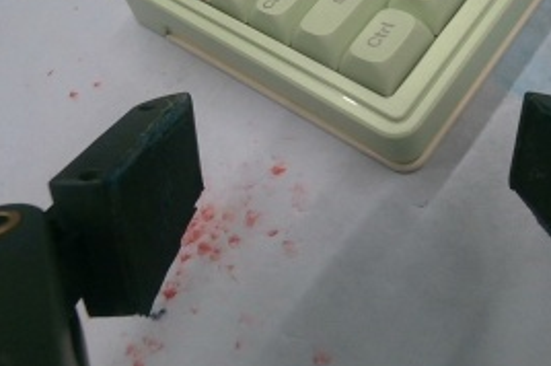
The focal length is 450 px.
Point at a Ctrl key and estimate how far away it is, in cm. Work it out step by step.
Position in the image: (385, 52)
Edges: (361, 83), (413, 16)
Span in pixels = √((413 − 361)² + (83 − 16)²) = 85 px
Actual span ≈ 2.2 cm
Depth = focal length × actual span ÷ span in pixels = 450 × 2.2 ÷ 85 = 11.6 cm
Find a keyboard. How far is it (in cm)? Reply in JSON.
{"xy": [358, 5], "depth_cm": 12.6}
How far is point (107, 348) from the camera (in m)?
0.134
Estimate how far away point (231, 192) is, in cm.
14.6
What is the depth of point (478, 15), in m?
0.123
